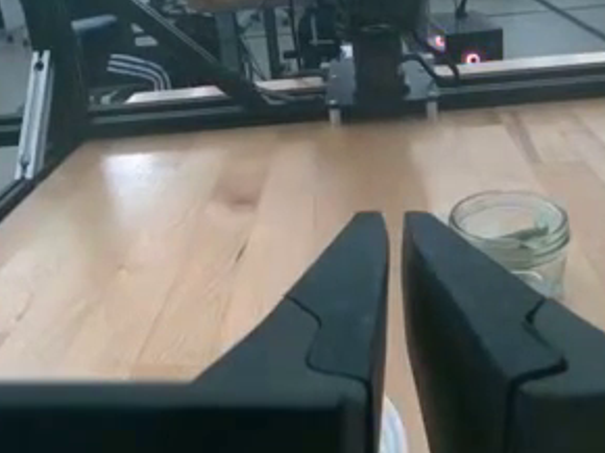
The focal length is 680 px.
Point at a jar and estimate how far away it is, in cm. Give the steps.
Location: (510, 222)
Edge pixels: (474, 194), (566, 262)
Span in the image = √((566 - 474)² + (262 - 194)²) = 114 px
True span ≈ 7.2 cm
Distance = focal length · true span / span in the image = 680 · 7.2 / 114 = 42.9 cm
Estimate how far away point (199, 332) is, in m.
0.412
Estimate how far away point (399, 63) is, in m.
0.745
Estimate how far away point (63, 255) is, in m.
0.524
